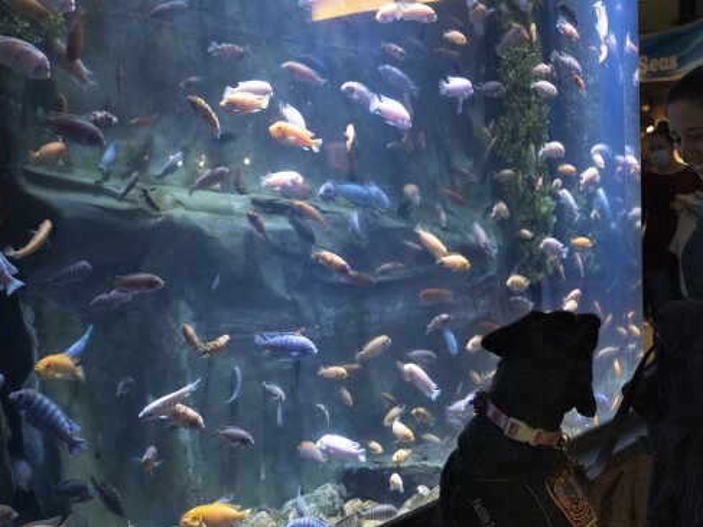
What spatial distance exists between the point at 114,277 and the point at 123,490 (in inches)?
42.4

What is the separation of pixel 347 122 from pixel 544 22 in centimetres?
138

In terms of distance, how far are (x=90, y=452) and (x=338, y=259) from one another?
164cm

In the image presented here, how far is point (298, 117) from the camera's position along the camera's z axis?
476cm

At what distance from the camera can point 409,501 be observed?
441 centimetres

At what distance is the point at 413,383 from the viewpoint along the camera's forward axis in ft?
17.1

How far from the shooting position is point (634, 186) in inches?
210

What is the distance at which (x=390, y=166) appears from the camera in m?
5.11

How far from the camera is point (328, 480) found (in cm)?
517

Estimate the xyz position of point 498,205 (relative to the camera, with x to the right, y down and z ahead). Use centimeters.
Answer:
(93, -37, 522)

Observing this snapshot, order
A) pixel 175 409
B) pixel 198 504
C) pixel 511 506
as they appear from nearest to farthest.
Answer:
pixel 511 506, pixel 175 409, pixel 198 504

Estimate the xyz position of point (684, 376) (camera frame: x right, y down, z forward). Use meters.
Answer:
(0.96, 0.33, 2.31)

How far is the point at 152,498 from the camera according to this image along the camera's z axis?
4.46 meters

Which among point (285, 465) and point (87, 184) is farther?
point (285, 465)

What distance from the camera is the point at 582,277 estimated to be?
208 inches

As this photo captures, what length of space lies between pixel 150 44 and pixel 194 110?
37 centimetres

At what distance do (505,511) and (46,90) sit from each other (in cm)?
266

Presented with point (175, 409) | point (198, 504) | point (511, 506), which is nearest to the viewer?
point (511, 506)

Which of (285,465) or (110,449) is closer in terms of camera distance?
(110,449)

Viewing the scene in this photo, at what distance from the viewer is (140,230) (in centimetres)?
442

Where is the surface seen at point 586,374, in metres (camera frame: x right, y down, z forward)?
(0.70, 0.33, 2.43)

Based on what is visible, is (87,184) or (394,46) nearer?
(87,184)

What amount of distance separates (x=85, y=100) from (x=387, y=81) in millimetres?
1765
